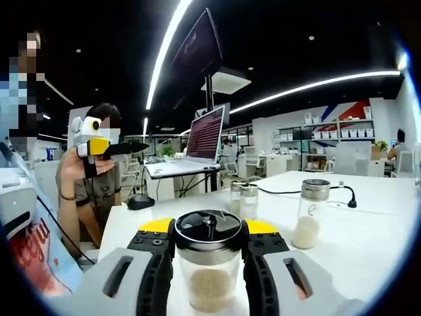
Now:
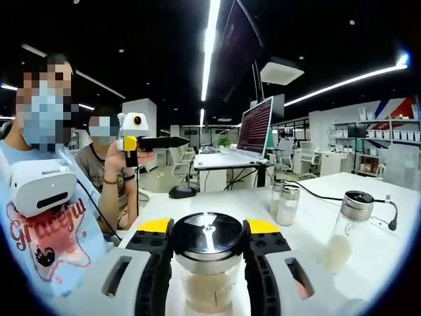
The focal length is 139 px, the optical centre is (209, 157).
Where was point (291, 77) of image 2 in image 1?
[237, 86]
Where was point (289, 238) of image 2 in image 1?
hidden
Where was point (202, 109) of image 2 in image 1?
[146, 118]
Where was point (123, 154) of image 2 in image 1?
[81, 163]
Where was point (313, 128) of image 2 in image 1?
[256, 133]
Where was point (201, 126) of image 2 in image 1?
[144, 135]
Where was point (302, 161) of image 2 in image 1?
[247, 165]
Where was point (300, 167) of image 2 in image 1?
[246, 171]
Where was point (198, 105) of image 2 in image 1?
[142, 114]
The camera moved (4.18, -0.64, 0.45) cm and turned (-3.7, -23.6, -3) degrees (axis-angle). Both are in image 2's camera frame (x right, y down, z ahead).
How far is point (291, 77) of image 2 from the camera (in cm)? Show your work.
Same point in image 1: (237, 86)
Lens distortion: too large to triangulate
Depth by eye ≈ 241.6 cm
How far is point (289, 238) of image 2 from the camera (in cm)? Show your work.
Same point in image 1: hidden, so can't triangulate
Depth by eye ≈ 20.8 cm
